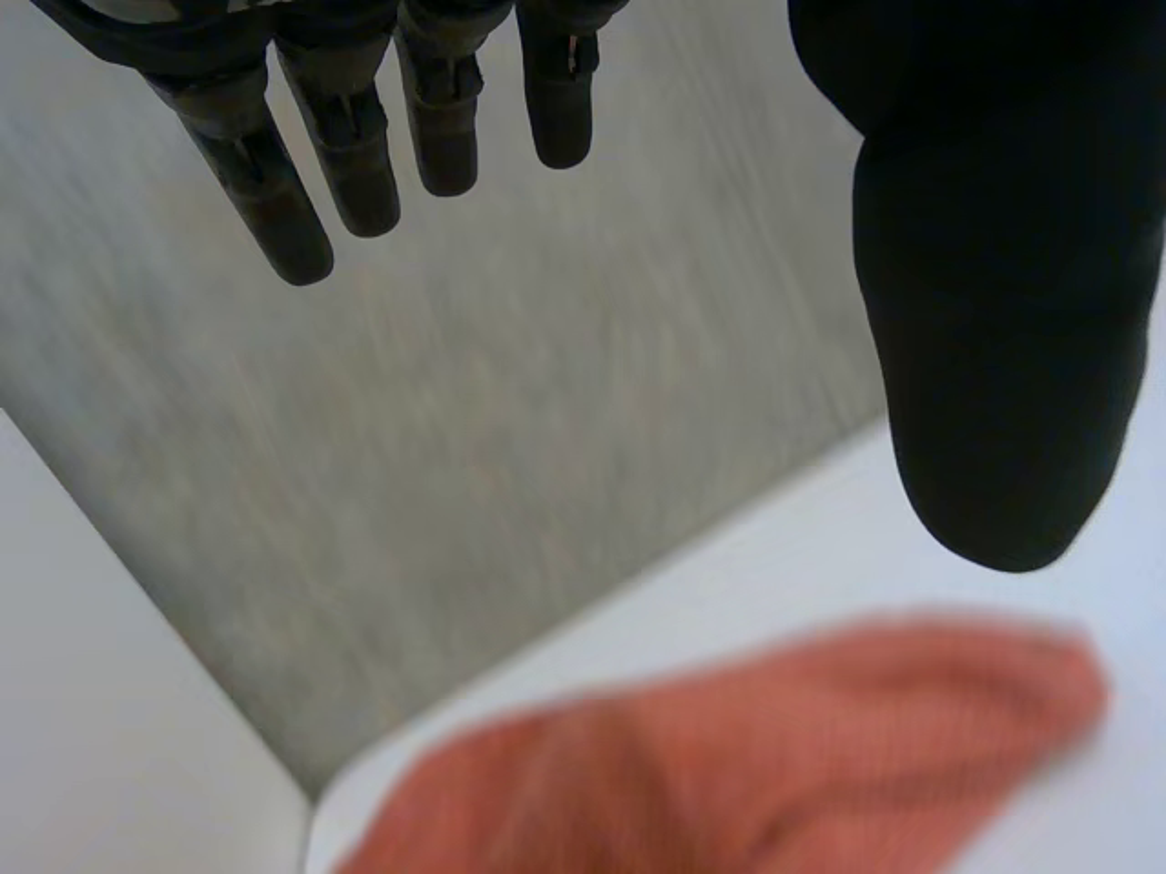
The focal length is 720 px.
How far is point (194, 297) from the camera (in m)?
0.506
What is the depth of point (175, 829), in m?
0.408
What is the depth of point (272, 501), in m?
0.540
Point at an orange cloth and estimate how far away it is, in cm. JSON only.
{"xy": [766, 767], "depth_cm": 29.2}
